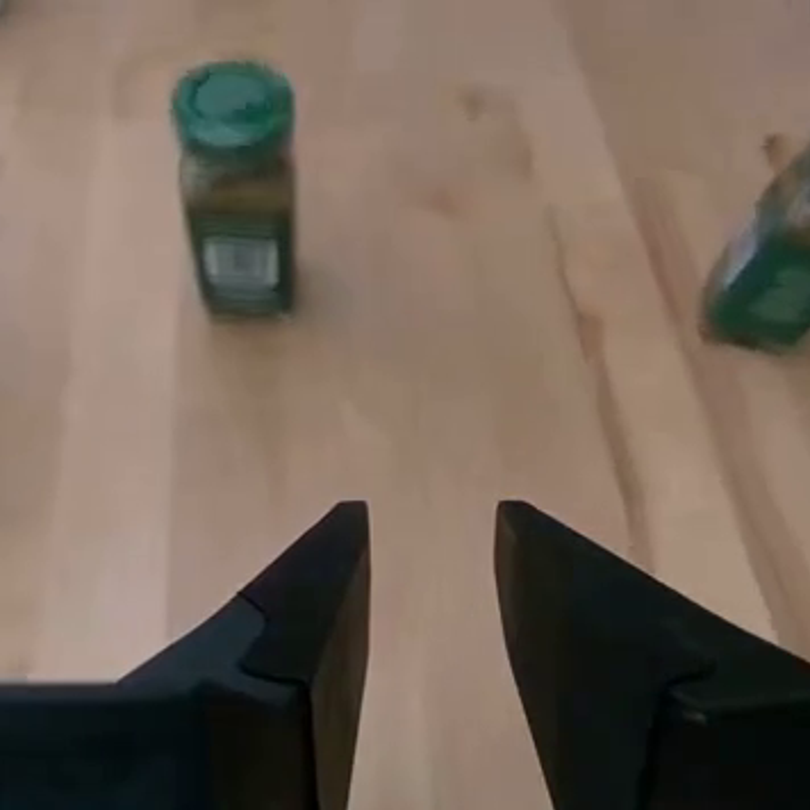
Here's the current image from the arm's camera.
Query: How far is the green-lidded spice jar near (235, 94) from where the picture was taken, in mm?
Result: 261 millimetres.
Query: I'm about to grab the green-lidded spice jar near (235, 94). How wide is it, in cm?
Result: 4.1 centimetres.
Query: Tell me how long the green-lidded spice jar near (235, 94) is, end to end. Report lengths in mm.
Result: 103 millimetres.
